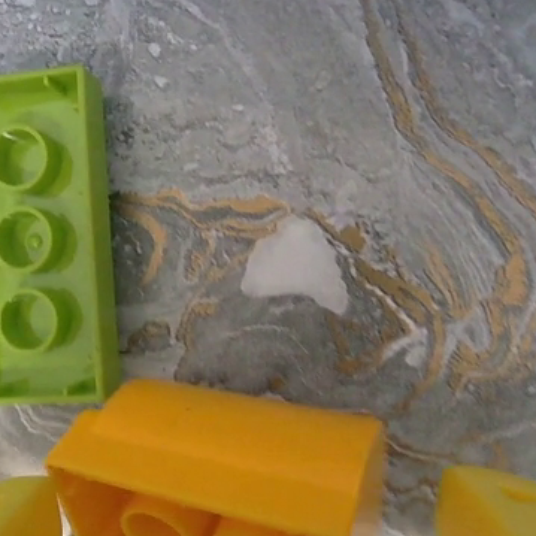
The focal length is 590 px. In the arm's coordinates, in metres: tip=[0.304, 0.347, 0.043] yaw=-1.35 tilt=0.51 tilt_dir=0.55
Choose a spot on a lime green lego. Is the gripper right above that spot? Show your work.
Lime green lego: at (29, 256)
Where the gripper would land: (247, 499)
Error right in the image ≈ -0.045 m
Error up in the image ≈ 0.042 m
Image right, in the arm's axes = (cos(yaw), sin(yaw)) = (cos(-1.35), sin(-1.35)) = (0.219, -0.976)
Image up, in the arm's axes = (-sin(yaw), cos(yaw)) = (0.976, 0.219)
Move = error right × image right + error up × image up = -0.045 × (0.219, -0.976) + 0.042 × (0.976, 0.219) = (0.031, 0.053) m
Goal = tip + move = (0.304, 0.347) + (0.031, 0.053) = (0.335, 0.400) m
Distance to move = √(0.031² + 0.053²) = 0.061 m
Lined up (within 0.02 m)? 0.061 ≥ 0.02, so no
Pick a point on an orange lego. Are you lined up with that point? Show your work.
Orange lego: at (224, 472)
Where the gripper would land: (247, 499)
Error right in the image ≈ -0.002 m
Error up in the image ≈ 0.006 m
Image right, in the arm's axes = (cos(yaw), sin(yaw)) = (cos(-1.35), sin(-1.35)) = (0.219, -0.976)
Image up, in the arm's axes = (-sin(yaw), cos(yaw)) = (0.976, 0.219)
Move = error right × image right + error up × image up = -0.002 × (0.219, -0.976) + 0.006 × (0.976, 0.219) = (0.005, 0.003) m
Goal = tip + move = (0.304, 0.347) + (0.005, 0.003) = (0.309, 0.350) m
Distance to move = √(0.005² + 0.003²) = 0.006 m
Lined up (within 0.02 m)? 0.006 < 0.02, so yes
